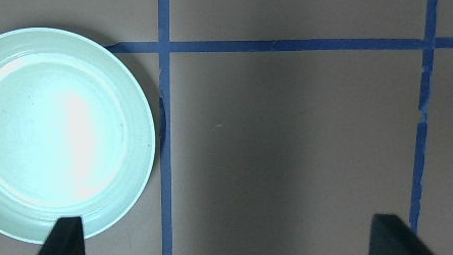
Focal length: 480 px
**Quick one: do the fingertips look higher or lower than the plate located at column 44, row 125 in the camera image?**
Lower.

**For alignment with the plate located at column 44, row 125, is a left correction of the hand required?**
Yes.

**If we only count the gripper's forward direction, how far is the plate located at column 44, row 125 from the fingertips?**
278 millimetres.

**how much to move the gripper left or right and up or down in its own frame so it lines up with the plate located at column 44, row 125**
Left: 154 millimetres / down: 31 millimetres.

